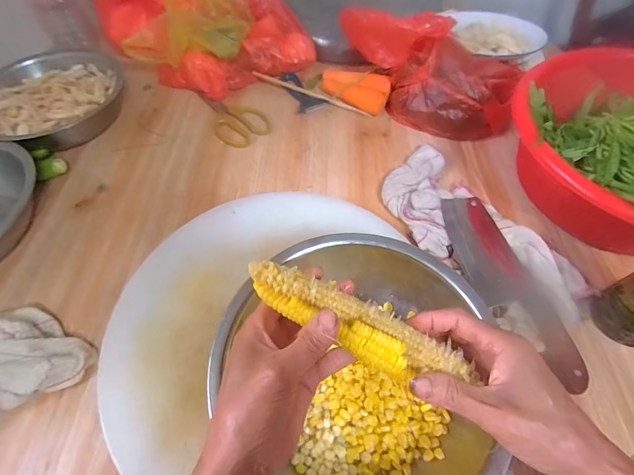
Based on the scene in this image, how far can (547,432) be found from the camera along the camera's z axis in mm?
226

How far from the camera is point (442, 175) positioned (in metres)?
0.604

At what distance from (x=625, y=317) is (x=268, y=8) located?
862mm

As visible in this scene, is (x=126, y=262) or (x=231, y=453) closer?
(x=231, y=453)

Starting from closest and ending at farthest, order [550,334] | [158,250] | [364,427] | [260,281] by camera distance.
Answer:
[260,281] < [364,427] < [550,334] < [158,250]

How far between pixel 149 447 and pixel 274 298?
24.6 cm

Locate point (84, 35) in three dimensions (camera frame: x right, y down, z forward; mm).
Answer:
(-554, -483, 812)

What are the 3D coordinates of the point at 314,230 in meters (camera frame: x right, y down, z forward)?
(-0.003, -0.010, 0.500)

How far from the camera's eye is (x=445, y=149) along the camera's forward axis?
635 millimetres

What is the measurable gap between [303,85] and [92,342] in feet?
2.025

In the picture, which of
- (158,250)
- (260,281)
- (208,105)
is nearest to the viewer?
(260,281)

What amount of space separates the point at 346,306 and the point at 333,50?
2.343 feet

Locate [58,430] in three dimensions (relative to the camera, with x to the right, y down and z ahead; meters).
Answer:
(-0.299, 0.223, 0.403)

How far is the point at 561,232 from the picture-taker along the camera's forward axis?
520 millimetres

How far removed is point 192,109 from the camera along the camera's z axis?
703mm

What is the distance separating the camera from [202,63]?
0.686 meters

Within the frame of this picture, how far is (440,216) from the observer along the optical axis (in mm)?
526

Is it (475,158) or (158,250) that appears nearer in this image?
(158,250)

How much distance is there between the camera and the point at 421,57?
23.89 inches

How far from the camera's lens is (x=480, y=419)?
238 mm

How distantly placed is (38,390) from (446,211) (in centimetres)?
58.5

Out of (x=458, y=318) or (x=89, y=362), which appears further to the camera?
(x=89, y=362)

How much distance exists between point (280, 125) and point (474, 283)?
0.457m
